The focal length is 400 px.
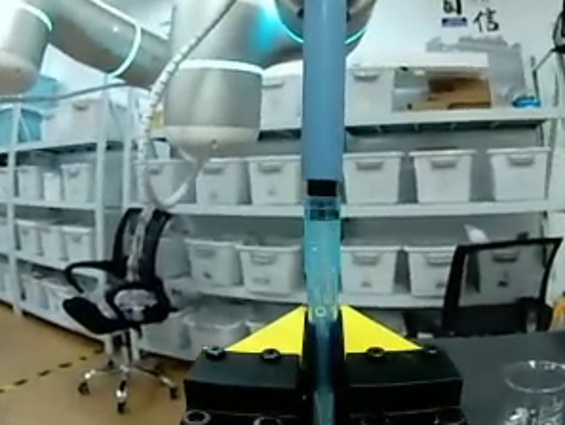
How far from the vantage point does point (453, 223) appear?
200.0 cm

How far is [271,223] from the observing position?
7.709 ft

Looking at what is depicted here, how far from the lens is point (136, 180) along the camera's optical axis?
7.536ft

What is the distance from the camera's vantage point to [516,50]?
6.315 feet

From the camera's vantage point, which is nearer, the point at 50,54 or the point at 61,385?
the point at 61,385

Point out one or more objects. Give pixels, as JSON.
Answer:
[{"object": "pipette", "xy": [324, 6]}, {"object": "thin clear tube", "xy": [320, 378]}]

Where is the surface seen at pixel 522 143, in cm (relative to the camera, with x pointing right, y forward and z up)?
(130.5, 189.2, 35.1)

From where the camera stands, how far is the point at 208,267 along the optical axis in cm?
205.3

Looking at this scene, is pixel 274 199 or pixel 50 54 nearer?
pixel 274 199

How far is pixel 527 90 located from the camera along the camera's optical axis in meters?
1.91

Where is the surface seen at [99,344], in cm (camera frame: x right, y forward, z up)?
(-126.0, 245.8, -92.0)

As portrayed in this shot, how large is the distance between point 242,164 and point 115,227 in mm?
1043

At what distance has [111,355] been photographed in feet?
7.39

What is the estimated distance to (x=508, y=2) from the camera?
1.92m

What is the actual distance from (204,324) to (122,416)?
0.67m

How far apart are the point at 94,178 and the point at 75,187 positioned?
0.569ft

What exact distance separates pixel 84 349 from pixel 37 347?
353mm
